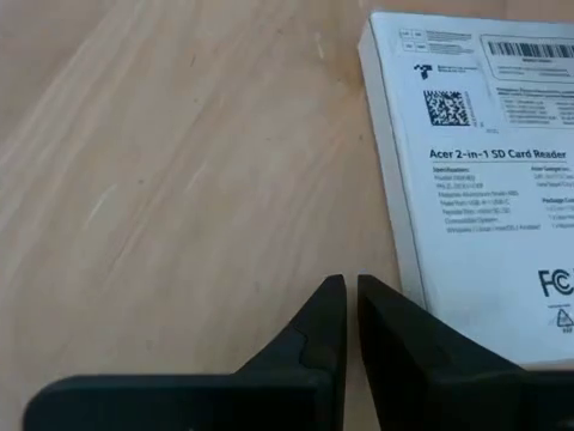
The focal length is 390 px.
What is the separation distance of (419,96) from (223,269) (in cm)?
7.7

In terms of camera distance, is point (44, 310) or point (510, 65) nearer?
point (44, 310)

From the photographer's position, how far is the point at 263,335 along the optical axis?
97 millimetres

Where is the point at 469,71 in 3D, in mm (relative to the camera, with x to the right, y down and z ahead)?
(59, -47, 122)

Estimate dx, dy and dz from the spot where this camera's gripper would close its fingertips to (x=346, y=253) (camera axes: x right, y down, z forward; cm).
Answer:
(-0.1, -1.0, -0.3)

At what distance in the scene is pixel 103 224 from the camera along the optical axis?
10.2 centimetres

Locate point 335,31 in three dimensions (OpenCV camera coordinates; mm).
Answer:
(17, -63, 132)

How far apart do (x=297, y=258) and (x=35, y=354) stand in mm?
65

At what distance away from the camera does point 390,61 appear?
11.9cm

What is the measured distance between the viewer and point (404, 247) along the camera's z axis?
0.337 feet

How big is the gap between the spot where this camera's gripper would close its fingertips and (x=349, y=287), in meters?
0.006

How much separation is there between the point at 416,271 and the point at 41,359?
91 mm

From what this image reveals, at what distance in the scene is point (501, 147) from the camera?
0.113 meters

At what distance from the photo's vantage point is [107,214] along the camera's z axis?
10.3cm

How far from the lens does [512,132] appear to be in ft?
0.377

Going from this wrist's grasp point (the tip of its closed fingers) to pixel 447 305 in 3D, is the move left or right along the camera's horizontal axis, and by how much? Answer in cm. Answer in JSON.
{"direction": "right", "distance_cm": 2.3}

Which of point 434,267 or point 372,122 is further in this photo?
point 372,122

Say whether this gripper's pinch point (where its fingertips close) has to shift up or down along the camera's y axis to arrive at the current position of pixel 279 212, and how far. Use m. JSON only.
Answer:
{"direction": "up", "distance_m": 0.021}

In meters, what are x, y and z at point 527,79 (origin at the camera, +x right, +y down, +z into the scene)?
(0.080, -0.045, 0.122)

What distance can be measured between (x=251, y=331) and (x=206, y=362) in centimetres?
1.3

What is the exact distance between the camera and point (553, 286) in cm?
9.8

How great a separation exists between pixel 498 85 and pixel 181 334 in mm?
121

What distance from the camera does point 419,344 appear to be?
0.065 meters

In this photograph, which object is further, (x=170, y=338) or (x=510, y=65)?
(x=510, y=65)

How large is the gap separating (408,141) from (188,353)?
0.267ft
